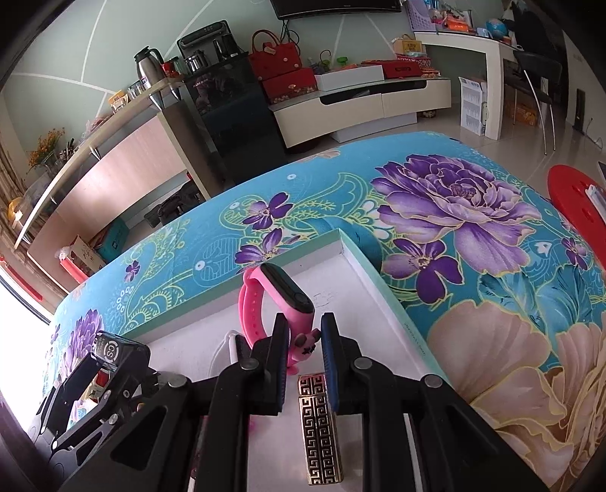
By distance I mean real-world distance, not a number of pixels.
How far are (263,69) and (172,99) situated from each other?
0.600 metres

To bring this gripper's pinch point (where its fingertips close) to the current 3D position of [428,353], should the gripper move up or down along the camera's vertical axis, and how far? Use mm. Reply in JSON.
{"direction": "down", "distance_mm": 20}

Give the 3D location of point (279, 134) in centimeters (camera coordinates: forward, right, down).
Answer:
(112.0, -12.2, -67.8)

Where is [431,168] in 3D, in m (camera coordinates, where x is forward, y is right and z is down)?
(0.259, 0.174, -0.123)

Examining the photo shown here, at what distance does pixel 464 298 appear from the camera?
0.506ft

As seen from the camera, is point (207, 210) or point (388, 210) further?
point (207, 210)

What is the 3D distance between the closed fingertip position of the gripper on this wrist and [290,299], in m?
0.023

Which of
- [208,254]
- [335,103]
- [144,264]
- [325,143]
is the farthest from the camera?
[325,143]

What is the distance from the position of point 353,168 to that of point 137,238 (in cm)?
160.1

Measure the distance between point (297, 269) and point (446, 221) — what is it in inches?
6.39

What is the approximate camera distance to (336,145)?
1.295 meters

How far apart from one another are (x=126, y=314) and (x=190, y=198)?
974 millimetres

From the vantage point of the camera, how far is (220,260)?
0.265m

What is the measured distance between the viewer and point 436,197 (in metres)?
0.228

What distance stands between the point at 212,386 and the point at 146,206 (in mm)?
1812

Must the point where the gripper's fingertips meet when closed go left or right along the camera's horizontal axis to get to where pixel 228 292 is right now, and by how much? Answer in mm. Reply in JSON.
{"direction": "left", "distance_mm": 70}

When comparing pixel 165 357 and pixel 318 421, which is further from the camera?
pixel 165 357

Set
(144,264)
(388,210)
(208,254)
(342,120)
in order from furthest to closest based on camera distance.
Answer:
(342,120) > (144,264) > (208,254) > (388,210)

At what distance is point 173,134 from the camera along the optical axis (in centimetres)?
69.4

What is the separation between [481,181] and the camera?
22.3 centimetres

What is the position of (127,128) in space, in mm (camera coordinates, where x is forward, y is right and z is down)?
(1009, -1140, -860)

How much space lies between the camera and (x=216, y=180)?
115.5cm

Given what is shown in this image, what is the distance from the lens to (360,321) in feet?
0.574

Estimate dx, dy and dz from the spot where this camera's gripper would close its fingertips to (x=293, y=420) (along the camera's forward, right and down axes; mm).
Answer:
(9, -7, 79)

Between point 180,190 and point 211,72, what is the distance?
708mm

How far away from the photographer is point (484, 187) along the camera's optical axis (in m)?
0.214

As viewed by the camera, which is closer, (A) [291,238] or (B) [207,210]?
(A) [291,238]
